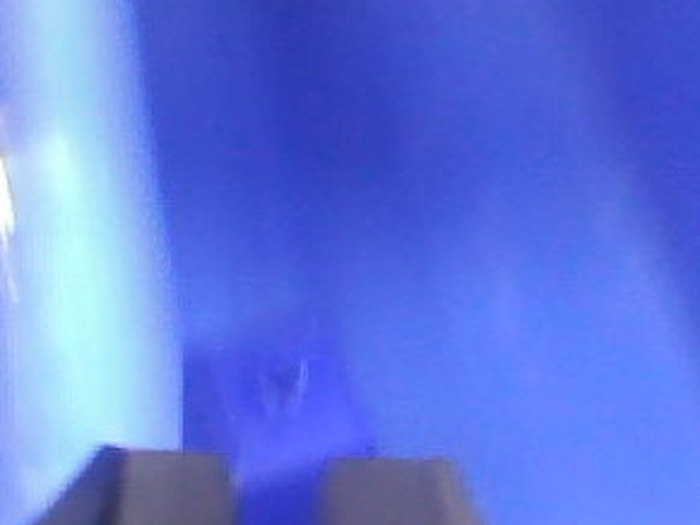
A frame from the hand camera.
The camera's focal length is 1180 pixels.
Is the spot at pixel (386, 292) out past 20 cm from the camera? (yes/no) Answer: Yes
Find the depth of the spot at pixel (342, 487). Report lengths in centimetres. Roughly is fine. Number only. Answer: 10
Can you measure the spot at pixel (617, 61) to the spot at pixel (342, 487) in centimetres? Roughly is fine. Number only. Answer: 42
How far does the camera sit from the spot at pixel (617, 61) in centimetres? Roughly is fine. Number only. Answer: 49
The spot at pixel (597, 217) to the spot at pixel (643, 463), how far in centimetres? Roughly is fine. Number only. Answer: 11
